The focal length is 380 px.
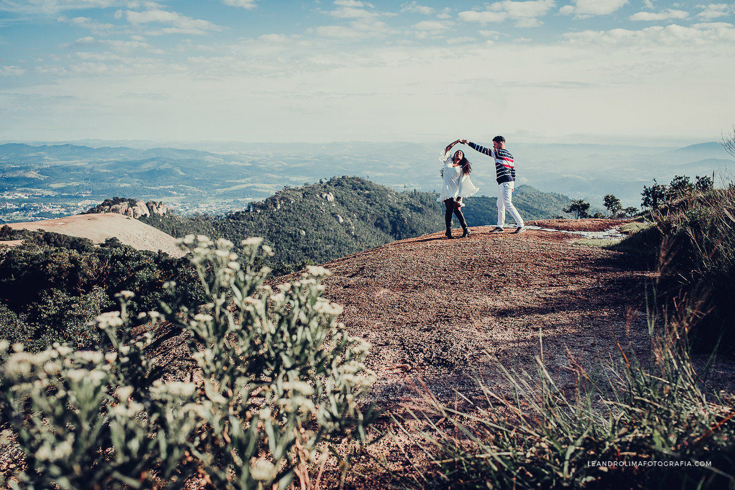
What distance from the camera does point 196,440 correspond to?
2.23m

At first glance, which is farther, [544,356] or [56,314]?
[56,314]

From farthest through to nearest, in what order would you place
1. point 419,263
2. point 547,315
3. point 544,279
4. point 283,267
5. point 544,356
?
point 283,267, point 419,263, point 544,279, point 547,315, point 544,356

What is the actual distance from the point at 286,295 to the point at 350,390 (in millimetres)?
773

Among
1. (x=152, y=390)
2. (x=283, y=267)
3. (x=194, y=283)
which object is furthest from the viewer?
(x=283, y=267)

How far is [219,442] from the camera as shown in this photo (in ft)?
6.50

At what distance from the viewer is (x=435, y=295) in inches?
253

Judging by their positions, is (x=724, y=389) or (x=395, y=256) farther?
(x=395, y=256)

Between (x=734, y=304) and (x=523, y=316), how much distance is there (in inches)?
86.6

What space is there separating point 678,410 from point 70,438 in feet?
10.1

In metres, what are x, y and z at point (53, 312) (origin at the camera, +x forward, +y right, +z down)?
(16.52, -13.71, 2.97)

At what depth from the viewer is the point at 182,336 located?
19.0 feet

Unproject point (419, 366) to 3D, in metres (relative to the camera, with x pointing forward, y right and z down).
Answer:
(4.34, 0.59, 1.40)

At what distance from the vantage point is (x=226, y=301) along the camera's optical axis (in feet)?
7.83

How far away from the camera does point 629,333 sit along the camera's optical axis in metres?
4.51

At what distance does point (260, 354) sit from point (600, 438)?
2.17 metres

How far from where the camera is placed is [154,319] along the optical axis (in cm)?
255

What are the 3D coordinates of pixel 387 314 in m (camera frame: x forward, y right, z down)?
(5.88, 0.31, 1.08)

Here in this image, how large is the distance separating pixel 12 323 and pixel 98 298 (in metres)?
3.27

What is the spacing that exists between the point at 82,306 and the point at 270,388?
18318mm

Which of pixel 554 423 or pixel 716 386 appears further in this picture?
pixel 716 386

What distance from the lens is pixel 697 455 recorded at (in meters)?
1.95

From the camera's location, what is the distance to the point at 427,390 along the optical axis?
143 inches
